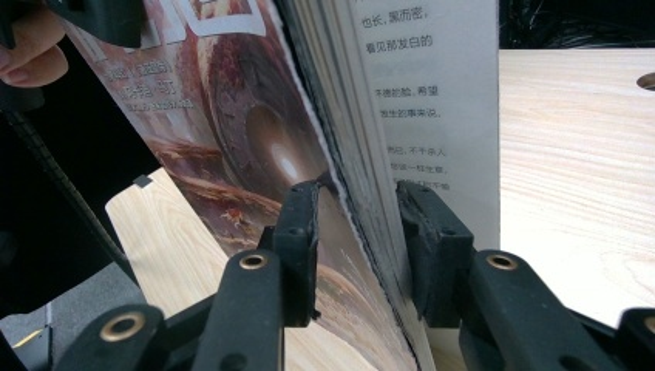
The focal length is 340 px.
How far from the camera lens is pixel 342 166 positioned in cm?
7.4

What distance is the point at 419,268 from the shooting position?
0.275 feet

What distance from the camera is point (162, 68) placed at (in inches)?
4.98

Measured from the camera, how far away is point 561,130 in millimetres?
336

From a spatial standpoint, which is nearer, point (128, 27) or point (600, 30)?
point (128, 27)

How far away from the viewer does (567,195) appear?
0.892ft

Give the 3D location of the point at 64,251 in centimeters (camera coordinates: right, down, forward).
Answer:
(-87.2, 21.9, 110.6)

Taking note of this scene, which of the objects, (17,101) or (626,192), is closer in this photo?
(17,101)

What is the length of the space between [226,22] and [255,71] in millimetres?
13

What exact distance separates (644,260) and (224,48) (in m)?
0.276

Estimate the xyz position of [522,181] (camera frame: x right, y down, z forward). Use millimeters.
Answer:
(175, -3, 298)

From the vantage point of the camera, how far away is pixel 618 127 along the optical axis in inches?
12.41

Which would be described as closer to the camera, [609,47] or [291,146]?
[291,146]

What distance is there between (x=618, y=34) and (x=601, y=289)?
214.7 cm

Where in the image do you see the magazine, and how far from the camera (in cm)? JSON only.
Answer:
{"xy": [255, 116], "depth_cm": 9.9}

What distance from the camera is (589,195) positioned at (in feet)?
0.871

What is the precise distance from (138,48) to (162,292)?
26.5 cm

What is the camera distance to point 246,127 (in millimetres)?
113
